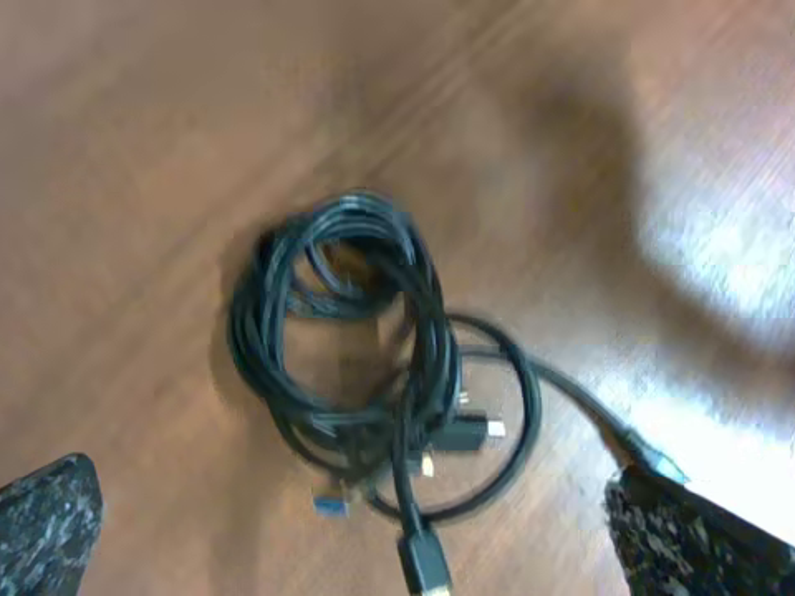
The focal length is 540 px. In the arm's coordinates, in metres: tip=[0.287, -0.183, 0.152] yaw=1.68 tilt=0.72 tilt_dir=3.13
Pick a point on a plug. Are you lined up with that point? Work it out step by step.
Plug: at (423, 545)
Going straight down, the gripper lands at: (327, 459)
Gap right in the image: about 0.029 m
Gap up in the image: about -0.025 m
Image right, in the arm's axes = (cos(yaw), sin(yaw)) = (cos(1.68), sin(1.68)) = (-0.109, 0.994)
Image up, in the arm's axes = (-sin(yaw), cos(yaw)) = (-0.994, -0.109)
Move = gap right * image right + gap up * image up = 0.029 * (-0.109, 0.994) + (-0.025) * (-0.994, -0.109) = (0.022, 0.032) m
Goal = tip + move = (0.287, -0.183) + (0.022, 0.032) = (0.309, -0.151) m
Length of the move = sqrt(0.022^2 + 0.032^2) = 0.039 m
Lined up (within 0.02 m)? 0.039 >= 0.02, so no
